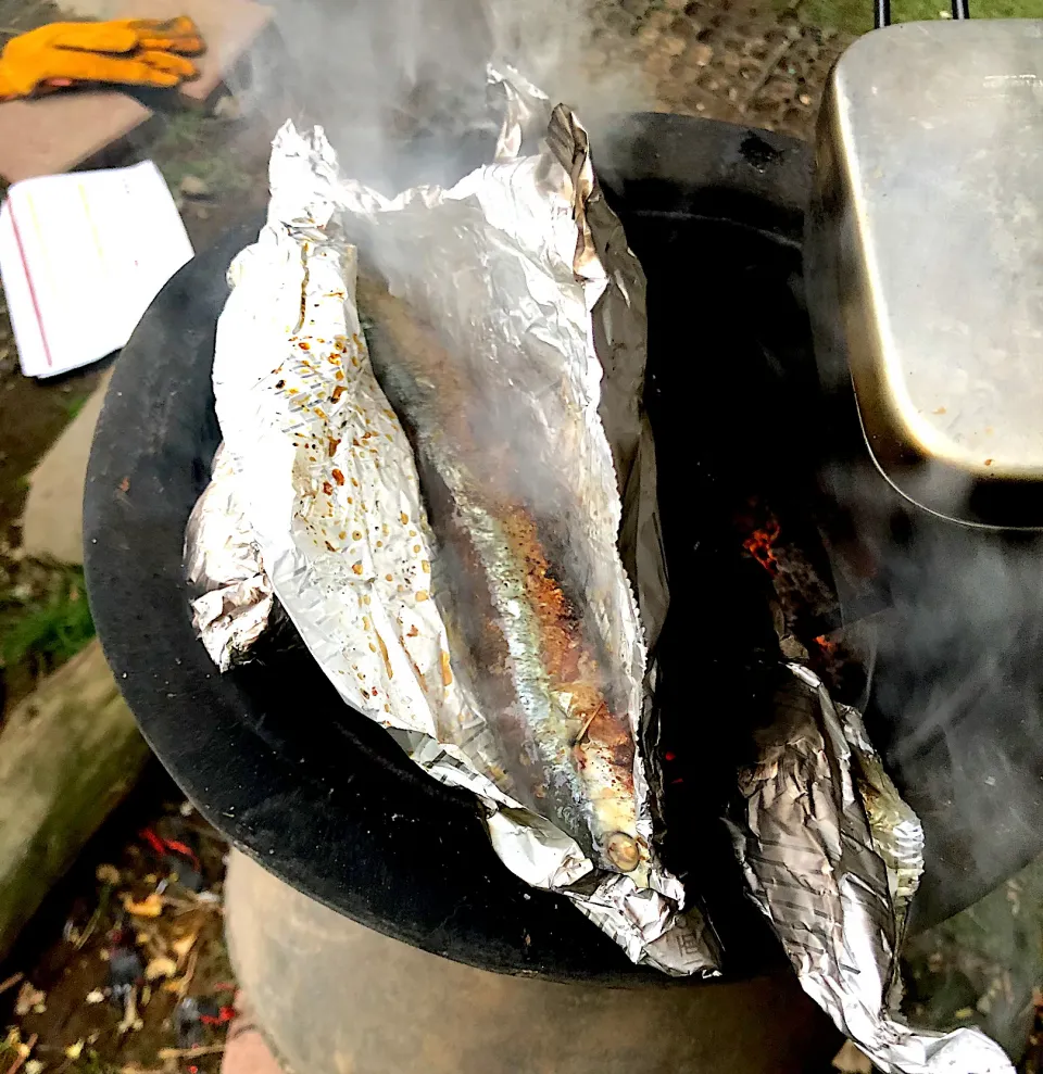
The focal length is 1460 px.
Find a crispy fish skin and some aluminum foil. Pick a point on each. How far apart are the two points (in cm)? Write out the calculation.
Crispy fish skin: pixel (518, 609), depth ≈ 62.5 cm
Aluminum foil: pixel (371, 483), depth ≈ 61.0 cm
Offset across the image ≈ 8.2 cm
Depth offset = 62.5 - 61.0 = 1.5 cm
Distance = sqrt(offset across the image^2 + depth offset^2) = sqrt(8.2^2 + 1.5^2) = 8.3 cm
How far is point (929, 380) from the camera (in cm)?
53.3
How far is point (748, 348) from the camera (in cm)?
73.8
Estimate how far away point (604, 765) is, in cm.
60.1
